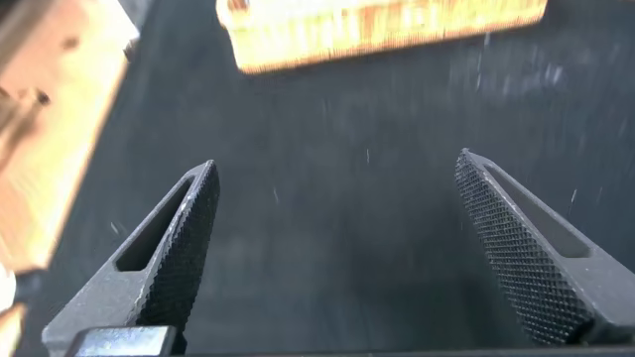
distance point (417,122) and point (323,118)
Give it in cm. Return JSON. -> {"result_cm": 9.7}
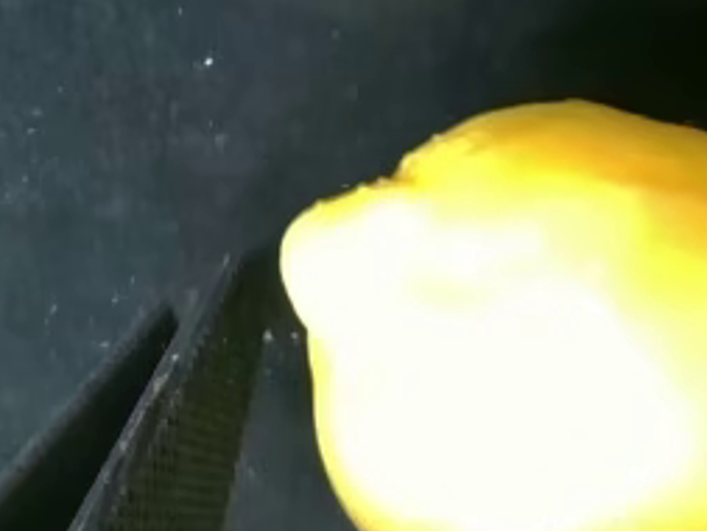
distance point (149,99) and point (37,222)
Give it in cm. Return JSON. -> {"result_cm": 2.8}
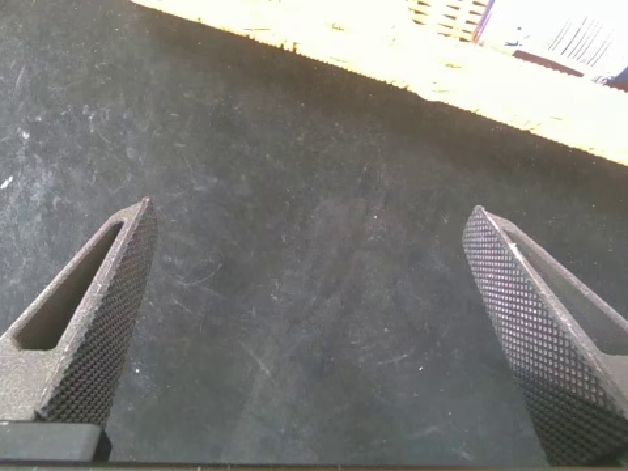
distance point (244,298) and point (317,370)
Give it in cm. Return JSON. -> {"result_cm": 6.2}
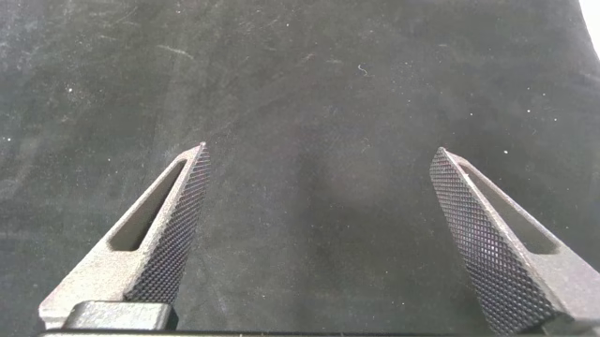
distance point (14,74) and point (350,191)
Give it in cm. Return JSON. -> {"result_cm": 26.9}
